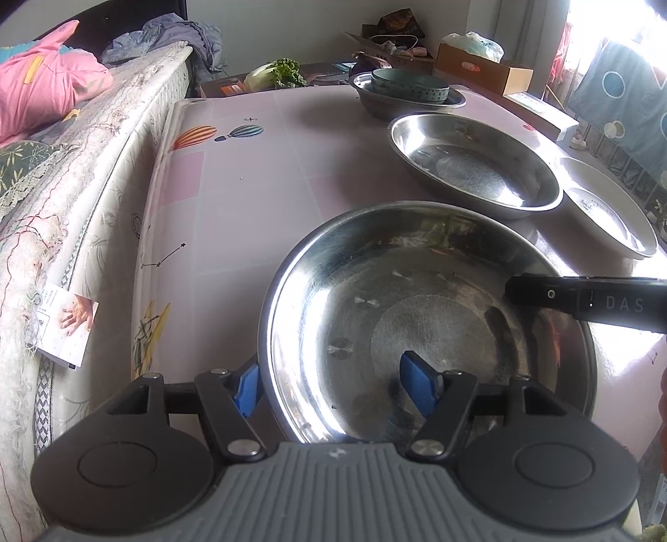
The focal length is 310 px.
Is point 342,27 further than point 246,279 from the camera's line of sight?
Yes

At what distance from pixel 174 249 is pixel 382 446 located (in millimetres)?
225

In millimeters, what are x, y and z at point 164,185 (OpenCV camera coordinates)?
(-187, -109, 290)

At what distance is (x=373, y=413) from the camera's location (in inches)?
5.83

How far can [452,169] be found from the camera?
0.308m

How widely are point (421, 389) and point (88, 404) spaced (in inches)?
10.76

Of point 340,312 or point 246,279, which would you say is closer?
point 340,312

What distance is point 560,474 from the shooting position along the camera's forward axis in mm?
42

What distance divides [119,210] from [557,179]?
22.37 inches

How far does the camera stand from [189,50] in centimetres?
91.7

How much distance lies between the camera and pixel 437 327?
17.8 cm

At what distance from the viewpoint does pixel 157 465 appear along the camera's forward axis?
4.9 cm

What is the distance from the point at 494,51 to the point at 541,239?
1.090 metres

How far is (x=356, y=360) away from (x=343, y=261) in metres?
0.060

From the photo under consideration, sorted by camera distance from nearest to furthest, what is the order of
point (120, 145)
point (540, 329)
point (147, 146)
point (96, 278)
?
point (540, 329)
point (96, 278)
point (120, 145)
point (147, 146)

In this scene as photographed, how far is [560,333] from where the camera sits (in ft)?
0.487

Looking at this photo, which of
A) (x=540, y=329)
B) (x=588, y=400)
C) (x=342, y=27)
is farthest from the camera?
(x=342, y=27)

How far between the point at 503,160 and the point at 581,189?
0.465 feet

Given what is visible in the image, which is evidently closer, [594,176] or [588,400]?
[588,400]

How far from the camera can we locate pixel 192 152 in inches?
12.67

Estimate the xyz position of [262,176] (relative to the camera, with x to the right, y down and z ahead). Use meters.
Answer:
(-0.072, -0.106, 0.287)

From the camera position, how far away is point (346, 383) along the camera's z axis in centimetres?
15.6

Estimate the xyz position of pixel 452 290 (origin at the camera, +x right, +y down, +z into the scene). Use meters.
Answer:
(0.074, 0.003, 0.191)
